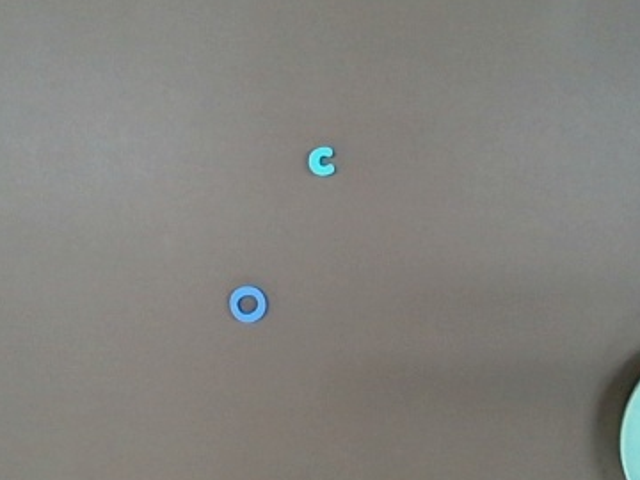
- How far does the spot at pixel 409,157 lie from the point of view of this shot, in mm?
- roughly 623 millimeters
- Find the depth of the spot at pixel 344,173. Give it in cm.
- roughly 62.0 centimeters
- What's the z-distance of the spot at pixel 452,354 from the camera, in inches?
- roughly 25.0 inches
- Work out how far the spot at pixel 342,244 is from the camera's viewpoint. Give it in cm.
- roughly 62.3 centimeters
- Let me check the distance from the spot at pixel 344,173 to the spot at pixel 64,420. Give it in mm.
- roughly 342 millimeters
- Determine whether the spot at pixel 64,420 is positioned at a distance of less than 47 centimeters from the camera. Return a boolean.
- false
